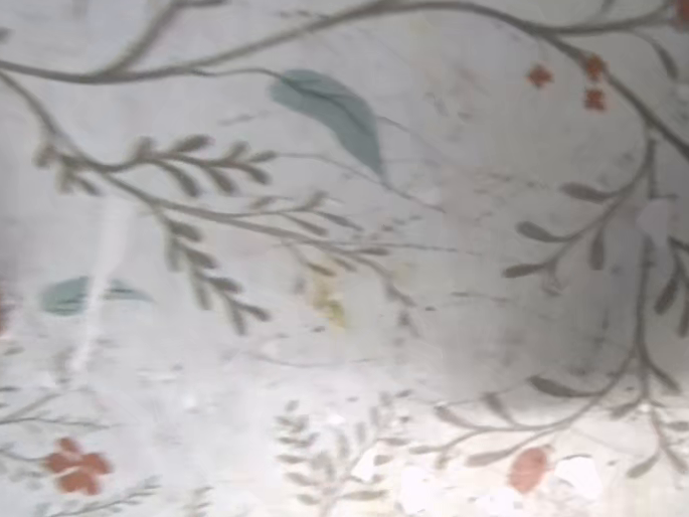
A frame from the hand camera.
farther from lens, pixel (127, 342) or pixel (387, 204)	pixel (127, 342)
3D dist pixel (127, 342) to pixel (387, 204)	6.4 centimetres
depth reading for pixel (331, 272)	14.2 centimetres
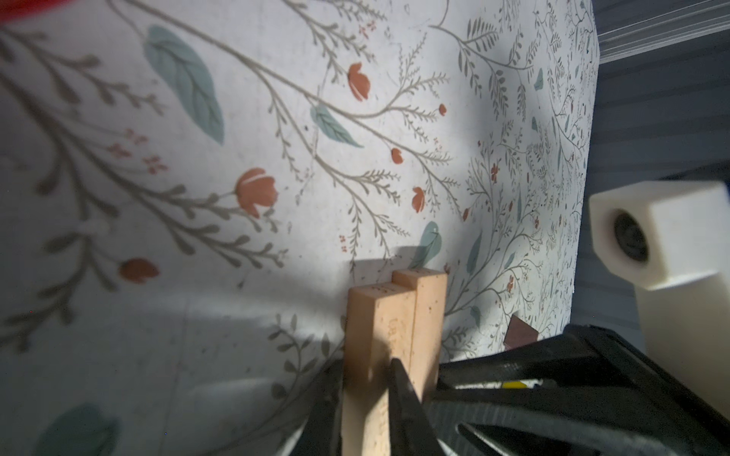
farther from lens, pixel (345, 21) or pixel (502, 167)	pixel (502, 167)
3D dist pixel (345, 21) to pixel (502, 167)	16.0 centimetres
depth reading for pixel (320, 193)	8.6 centimetres
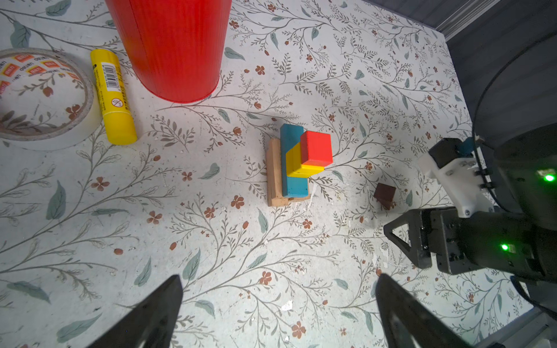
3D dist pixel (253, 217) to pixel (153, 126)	16.2 centimetres
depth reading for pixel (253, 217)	25.9 centimetres
